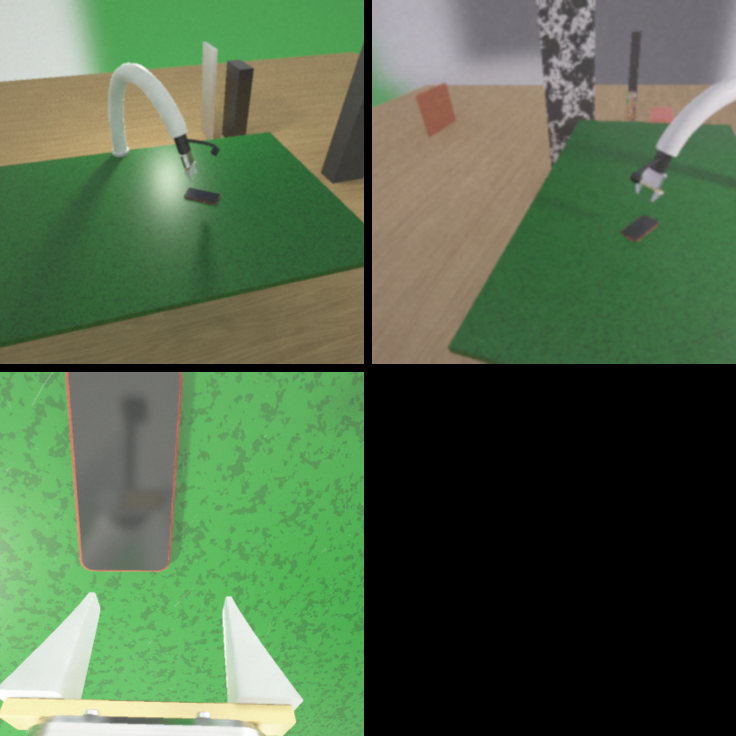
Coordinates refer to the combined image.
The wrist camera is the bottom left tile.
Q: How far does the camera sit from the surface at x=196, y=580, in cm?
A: Approximately 25.7 centimetres.
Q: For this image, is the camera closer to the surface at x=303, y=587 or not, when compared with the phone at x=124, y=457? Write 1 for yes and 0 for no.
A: 0
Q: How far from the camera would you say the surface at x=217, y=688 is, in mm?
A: 317 millimetres, roughly.
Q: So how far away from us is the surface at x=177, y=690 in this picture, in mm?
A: About 309 millimetres.
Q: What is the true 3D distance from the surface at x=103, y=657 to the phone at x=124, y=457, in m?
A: Approximately 0.182 metres.
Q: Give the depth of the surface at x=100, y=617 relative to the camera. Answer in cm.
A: Estimated at 25.9 centimetres.
